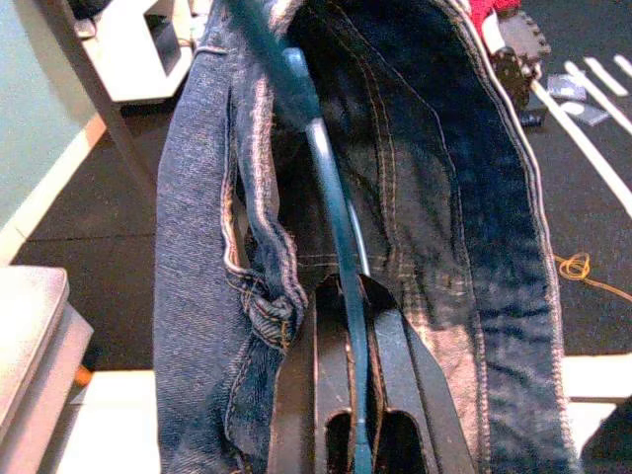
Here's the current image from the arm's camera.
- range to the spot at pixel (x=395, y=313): 8 cm.
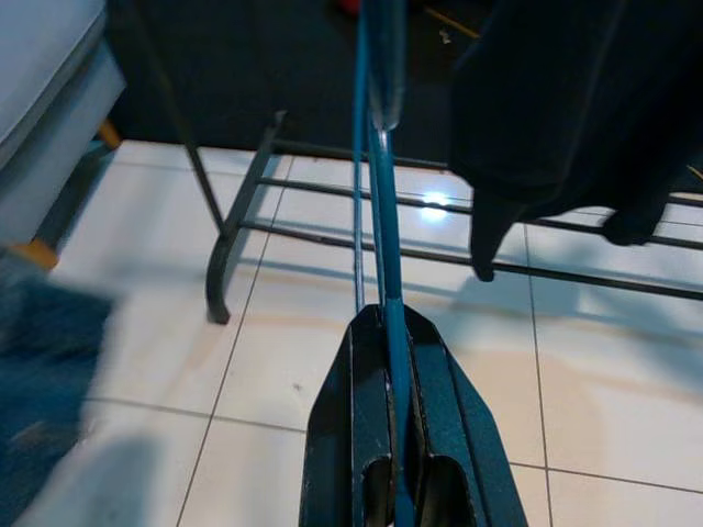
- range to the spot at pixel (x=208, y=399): 74 cm.
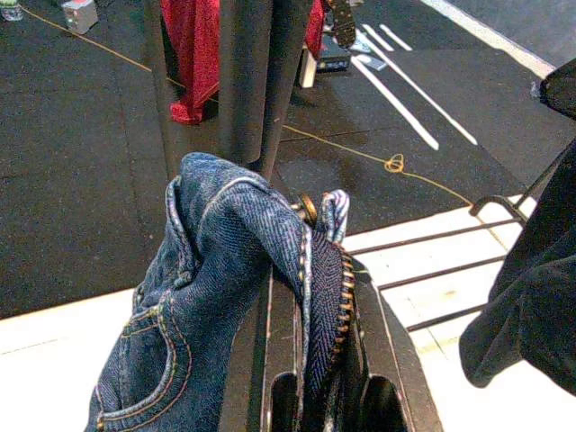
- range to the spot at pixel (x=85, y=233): 94 cm.
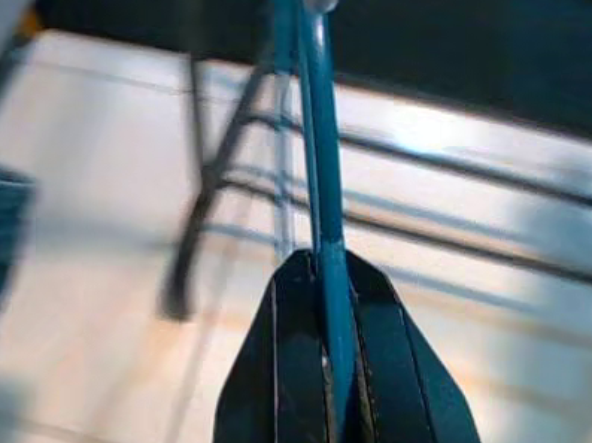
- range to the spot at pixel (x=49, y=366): 73 cm.
